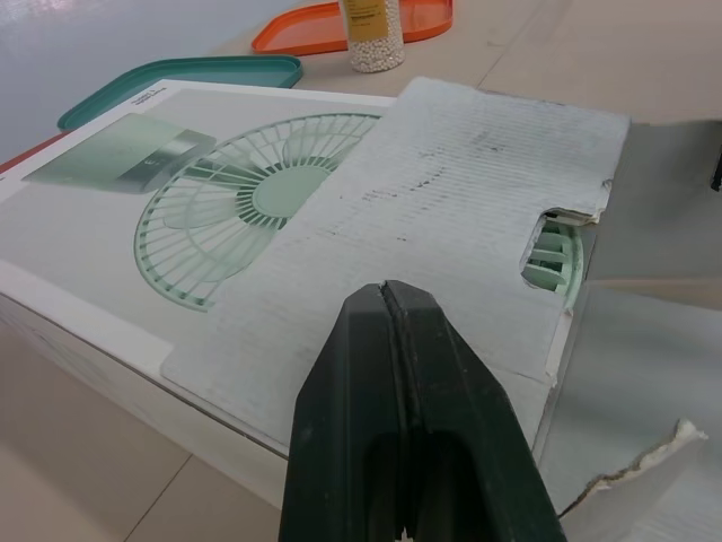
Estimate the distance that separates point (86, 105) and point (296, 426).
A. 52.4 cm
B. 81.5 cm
A. 52.4 cm
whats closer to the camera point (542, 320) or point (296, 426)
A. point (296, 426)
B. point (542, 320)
A. point (296, 426)
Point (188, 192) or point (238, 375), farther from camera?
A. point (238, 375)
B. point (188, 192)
B. point (188, 192)
